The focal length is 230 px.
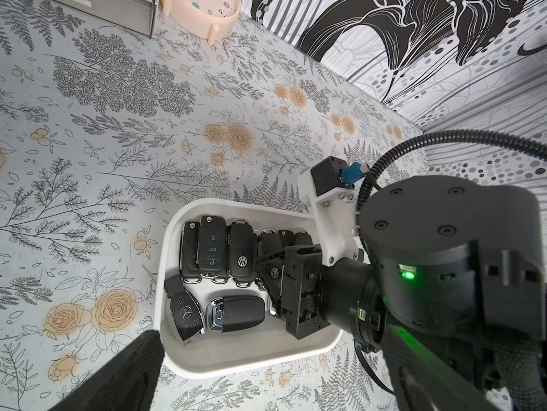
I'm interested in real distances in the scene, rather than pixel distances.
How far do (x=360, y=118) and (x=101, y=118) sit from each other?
528 mm

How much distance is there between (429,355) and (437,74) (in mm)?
766

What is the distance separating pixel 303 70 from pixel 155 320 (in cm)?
49.6

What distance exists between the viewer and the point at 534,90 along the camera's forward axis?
24.71 inches

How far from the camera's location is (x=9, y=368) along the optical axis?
0.192 meters

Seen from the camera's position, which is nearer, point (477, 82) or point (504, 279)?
point (504, 279)

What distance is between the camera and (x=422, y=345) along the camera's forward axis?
0.247 feet

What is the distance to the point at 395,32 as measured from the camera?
0.516 metres

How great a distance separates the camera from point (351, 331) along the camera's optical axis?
0.181 m

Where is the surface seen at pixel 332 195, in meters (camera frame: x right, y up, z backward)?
(0.054, 0.008, -0.213)

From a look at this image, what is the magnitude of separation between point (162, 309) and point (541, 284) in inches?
9.75

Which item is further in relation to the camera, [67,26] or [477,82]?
[477,82]

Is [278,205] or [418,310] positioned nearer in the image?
[418,310]

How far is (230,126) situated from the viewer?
36.5 cm

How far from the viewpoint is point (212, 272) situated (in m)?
0.271

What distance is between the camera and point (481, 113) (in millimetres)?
711

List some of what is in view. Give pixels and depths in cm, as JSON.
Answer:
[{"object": "key", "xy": [242, 250], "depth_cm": 29.4}, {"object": "box", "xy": [249, 359], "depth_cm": 24.7}]

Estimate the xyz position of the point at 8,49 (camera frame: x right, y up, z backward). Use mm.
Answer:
(-277, 152, -236)
